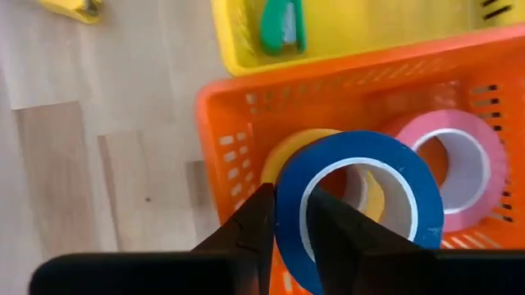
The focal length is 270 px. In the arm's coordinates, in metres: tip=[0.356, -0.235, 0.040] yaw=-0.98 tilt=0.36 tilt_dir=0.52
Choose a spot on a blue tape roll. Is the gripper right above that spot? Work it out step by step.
Blue tape roll: pixel (365, 148)
Going straight down, the gripper lands at: (293, 193)
Error right in the picture ≈ 0.023 m
Error up in the picture ≈ 0.018 m
Picture right, in the arm's axes = (cos(yaw), sin(yaw)) = (cos(-0.98), sin(-0.98)) = (0.557, -0.830)
Picture up, in the arm's axes = (-sin(yaw), cos(yaw)) = (0.830, 0.557)
Move = error right × picture right + error up × picture up = 0.023 × (0.557, -0.830) + 0.018 × (0.830, 0.557) = (0.028, -0.009) m
Target = tip + move = (0.356, -0.235) + (0.028, -0.009) = (0.384, -0.244) m
Distance to move = √(0.028² + (-0.009)²) = 0.029 m
Lined up (within 0.02 m)? 0.029 ≥ 0.02, so no
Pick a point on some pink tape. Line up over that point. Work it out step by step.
Pink tape: pixel (472, 187)
Going straight down, the gripper lands at: (293, 193)
Error right in the picture ≈ 0.092 m
Error up in the picture ≈ -0.001 m
Picture right, in the arm's axes = (cos(yaw), sin(yaw)) = (cos(-0.98), sin(-0.98)) = (0.557, -0.830)
Picture up, in the arm's axes = (-sin(yaw), cos(yaw)) = (0.830, 0.557)
Move = error right × picture right + error up × picture up = 0.092 × (0.557, -0.830) + (-0.001) × (0.830, 0.557) = (0.050, -0.077) m
Target = tip + move = (0.356, -0.235) + (0.050, -0.077) = (0.406, -0.312) m
Distance to move = √(0.050² + (-0.077)²) = 0.092 m
Already lined up (within 0.02 m)? 0.092 ≥ 0.02, so no
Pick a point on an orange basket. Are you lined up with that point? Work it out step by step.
Orange basket: pixel (404, 90)
Going straight down, the gripper lands at: (293, 193)
Error right in the picture ≈ 0.067 m
Error up in the picture ≈ 0.051 m
Picture right, in the arm's axes = (cos(yaw), sin(yaw)) = (cos(-0.98), sin(-0.98)) = (0.557, -0.830)
Picture up, in the arm's axes = (-sin(yaw), cos(yaw)) = (0.830, 0.557)
Move = error right × picture right + error up × picture up = 0.067 × (0.557, -0.830) + 0.051 × (0.830, 0.557) = (0.080, -0.027) m
Target = tip + move = (0.356, -0.235) + (0.080, -0.027) = (0.436, -0.262) m
Distance to move = √(0.080² + (-0.027)²) = 0.084 m
Lined up (within 0.02 m)? 0.084 ≥ 0.02, so no
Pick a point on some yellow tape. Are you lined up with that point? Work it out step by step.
Yellow tape: pixel (374, 211)
Going straight down, the gripper lands at: (293, 193)
Error right in the picture ≈ 0.035 m
Error up in the picture ≈ -0.009 m
Picture right, in the arm's axes = (cos(yaw), sin(yaw)) = (cos(-0.98), sin(-0.98)) = (0.557, -0.830)
Picture up, in the arm's axes = (-sin(yaw), cos(yaw)) = (0.830, 0.557)
Move = error right × picture right + error up × picture up = 0.035 × (0.557, -0.830) + (-0.009) × (0.830, 0.557) = (0.012, -0.034) m
Target = tip + move = (0.356, -0.235) + (0.012, -0.034) = (0.368, -0.269) m
Distance to move = √(0.012² + (-0.034)²) = 0.036 m
Lined up (within 0.02 m)? 0.036 ≥ 0.02, so no
